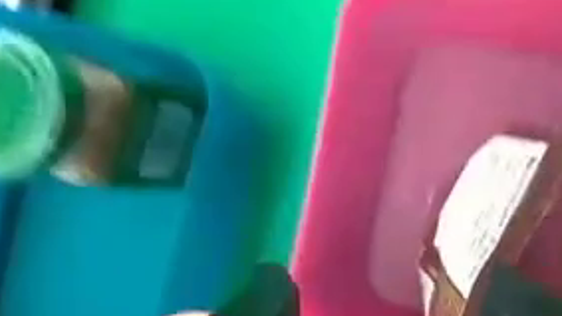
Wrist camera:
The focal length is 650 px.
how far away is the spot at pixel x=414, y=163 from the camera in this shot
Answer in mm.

about 260 millimetres

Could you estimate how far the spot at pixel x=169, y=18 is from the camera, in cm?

about 30.5 centimetres

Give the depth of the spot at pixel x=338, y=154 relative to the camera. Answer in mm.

about 217 millimetres

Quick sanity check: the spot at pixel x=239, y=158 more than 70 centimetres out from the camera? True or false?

false

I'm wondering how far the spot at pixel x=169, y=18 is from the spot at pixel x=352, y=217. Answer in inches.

about 5.3 inches

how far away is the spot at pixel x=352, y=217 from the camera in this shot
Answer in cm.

about 23.9 centimetres

